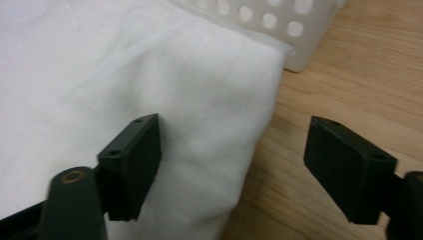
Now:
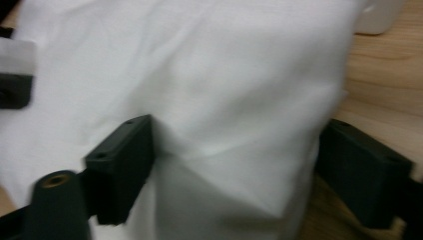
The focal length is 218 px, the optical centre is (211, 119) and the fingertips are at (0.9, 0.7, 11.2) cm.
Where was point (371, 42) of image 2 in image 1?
[291, 77]
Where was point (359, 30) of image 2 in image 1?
[286, 66]
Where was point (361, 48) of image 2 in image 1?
[285, 80]
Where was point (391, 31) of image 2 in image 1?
[304, 72]
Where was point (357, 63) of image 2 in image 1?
[281, 90]
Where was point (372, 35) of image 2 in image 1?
[292, 72]
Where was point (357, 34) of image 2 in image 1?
[283, 69]
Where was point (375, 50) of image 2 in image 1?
[293, 83]
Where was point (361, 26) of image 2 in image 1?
[287, 64]
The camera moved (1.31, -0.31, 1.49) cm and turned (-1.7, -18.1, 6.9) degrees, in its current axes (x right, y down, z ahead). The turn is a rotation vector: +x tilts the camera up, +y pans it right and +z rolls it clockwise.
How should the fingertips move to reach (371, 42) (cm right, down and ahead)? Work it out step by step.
In image 1: (291, 77)
Lens distortion: small
Without the rotation = (291, 77) rotated by (1.7, 18.1, -6.9) degrees = (376, 46)
Parallax in x = 376 - 371 = 5 px, too small to triangulate
Depth by eye ≈ 12.0 cm
Right of the camera ≈ 9.0 cm
Down from the camera ≈ -4.3 cm
Offset = (right, down, depth) - fingertips = (9.0, -4.3, 12.0) - (0.9, 0.7, 11.2) = (8.1, -5.0, 0.8) cm
Between the fingers? no
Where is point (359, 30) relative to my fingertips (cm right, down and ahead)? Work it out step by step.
In image 1: (286, 66)
Lens distortion: small
Without the rotation = (286, 66) rotated by (1.7, 18.1, -6.9) degrees = (367, 34)
Parallax in x = 367 - 359 = 8 px, too small to triangulate
Depth by eye ≈ 12.1 cm
Right of the camera ≈ 8.4 cm
Down from the camera ≈ -5.0 cm
Offset = (right, down, depth) - fingertips = (8.4, -5.0, 12.1) - (0.9, 0.7, 11.2) = (7.5, -5.7, 0.9) cm
Between the fingers? no
